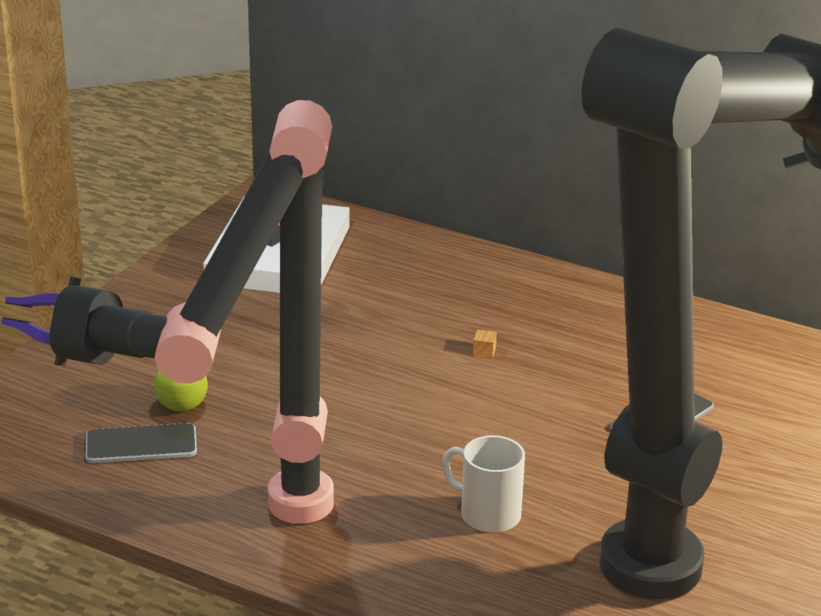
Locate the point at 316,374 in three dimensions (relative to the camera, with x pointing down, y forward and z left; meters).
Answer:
(0.085, 2.267, 0.119)

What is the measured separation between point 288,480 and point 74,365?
49.4 cm

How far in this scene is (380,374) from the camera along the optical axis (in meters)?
2.665

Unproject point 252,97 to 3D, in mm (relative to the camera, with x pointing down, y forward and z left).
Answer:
(-372, 3159, 280)

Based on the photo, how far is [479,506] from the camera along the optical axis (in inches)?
91.88

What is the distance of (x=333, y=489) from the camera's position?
7.782 ft

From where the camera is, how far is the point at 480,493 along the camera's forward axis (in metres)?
2.323

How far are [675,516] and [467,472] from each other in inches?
11.08

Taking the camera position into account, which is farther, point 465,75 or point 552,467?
point 465,75

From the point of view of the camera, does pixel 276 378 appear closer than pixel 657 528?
No

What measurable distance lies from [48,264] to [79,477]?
1.468 metres

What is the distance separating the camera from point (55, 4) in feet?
11.869

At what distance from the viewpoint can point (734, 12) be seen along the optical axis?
265.0 cm

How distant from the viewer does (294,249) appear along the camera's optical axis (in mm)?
2158

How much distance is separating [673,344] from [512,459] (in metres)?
0.407

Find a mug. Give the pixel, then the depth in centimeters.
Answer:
[489,482], 230.9 centimeters

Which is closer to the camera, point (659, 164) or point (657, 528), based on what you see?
point (659, 164)

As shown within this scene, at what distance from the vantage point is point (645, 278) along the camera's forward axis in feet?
6.463
